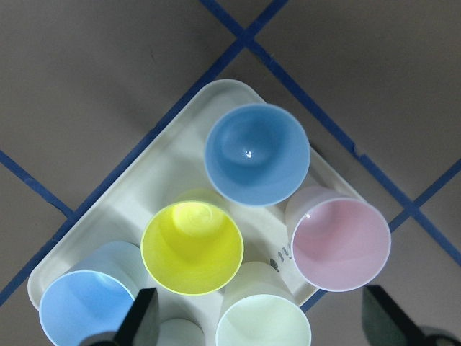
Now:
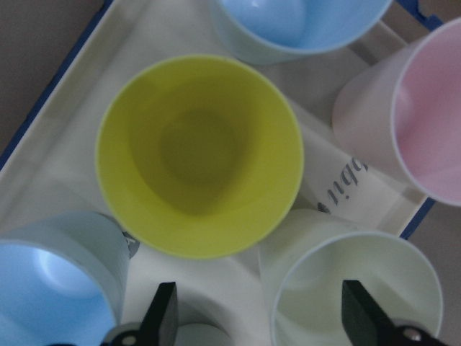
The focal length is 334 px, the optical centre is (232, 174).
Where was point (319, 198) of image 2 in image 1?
[272, 256]
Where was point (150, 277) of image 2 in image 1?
[159, 286]
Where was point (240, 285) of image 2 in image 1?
[214, 300]
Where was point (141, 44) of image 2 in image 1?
[175, 149]
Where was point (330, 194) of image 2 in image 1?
[279, 255]
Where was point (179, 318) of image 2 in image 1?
[173, 314]
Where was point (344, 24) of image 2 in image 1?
[282, 179]
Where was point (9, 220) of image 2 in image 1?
[82, 240]
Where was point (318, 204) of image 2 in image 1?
[270, 259]
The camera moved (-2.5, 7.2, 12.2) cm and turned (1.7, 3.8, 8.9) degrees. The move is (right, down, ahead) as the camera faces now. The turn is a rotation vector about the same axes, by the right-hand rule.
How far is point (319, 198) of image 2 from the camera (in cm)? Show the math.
Same point in image 1: (272, 256)
Lens distortion: small
Without the rotation = (272, 256) rotated by (-1.7, -3.8, -8.9) degrees = (263, 260)
Disparity in y = 260 - 198 = 62 px
Pixels from centre = 260 - 174 = 86 px
Depth = (focal length · move down - pixels from centre · move ahead) / disparity = (334 · 7.2 - 86 · 12.2) / 62 = (2404.8 - 1049.2) / 62 = 1355.6 / 62 = 21.9 cm
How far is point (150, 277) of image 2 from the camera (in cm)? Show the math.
Same point in image 1: (159, 286)
Lens distortion: small
Without the rotation = (159, 286) rotated by (-1.7, -3.8, -8.9) degrees = (154, 311)
Disparity in y = 311 - 277 = 34 px
Pixels from centre = 311 - 174 = 137 px
Depth = (focal length · move down - pixels from centre · move ahead) / disparity = (334 · 7.2 - 137 · 12.2) / 34 = (2404.8 - 1671.4) / 34 = 733.4 / 34 = 21.6 cm
